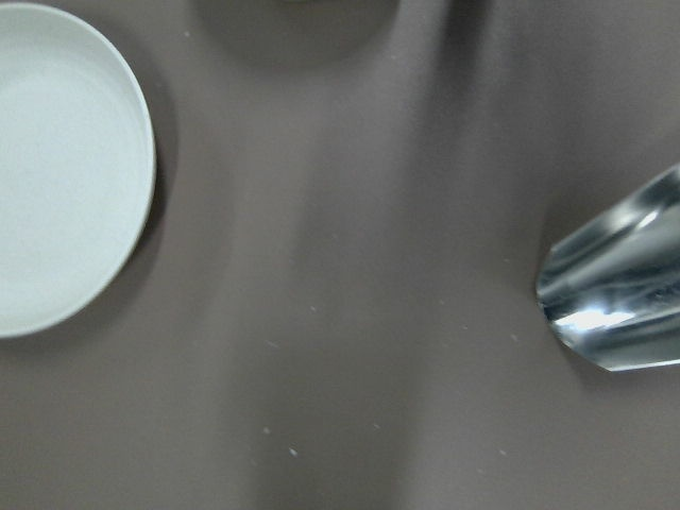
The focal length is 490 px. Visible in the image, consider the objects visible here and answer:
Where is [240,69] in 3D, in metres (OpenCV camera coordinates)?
(-0.061, -0.112, 0.300)

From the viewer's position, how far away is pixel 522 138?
0.272 meters

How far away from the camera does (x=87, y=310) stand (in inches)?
12.14

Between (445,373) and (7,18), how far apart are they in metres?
0.365

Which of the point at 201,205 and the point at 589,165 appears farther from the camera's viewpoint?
the point at 201,205

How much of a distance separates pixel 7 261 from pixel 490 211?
0.999 feet

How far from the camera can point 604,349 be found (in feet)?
0.850

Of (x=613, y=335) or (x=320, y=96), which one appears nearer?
(x=613, y=335)

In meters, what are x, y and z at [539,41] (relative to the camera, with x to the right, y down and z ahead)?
(0.110, -0.118, 0.273)

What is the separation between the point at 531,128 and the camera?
271 millimetres

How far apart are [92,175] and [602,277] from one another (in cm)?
30.7

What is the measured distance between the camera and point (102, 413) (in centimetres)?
30.3

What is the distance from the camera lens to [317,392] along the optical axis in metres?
0.282

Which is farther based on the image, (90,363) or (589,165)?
(90,363)

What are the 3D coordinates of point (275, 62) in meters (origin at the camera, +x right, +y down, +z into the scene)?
(-0.040, -0.116, 0.297)

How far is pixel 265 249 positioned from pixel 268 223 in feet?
0.050

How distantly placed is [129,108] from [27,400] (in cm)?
19.6

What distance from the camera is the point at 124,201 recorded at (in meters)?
0.308

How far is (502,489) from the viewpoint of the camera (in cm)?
26.4

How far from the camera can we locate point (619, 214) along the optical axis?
0.853 ft

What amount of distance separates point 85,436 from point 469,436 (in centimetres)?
23.1
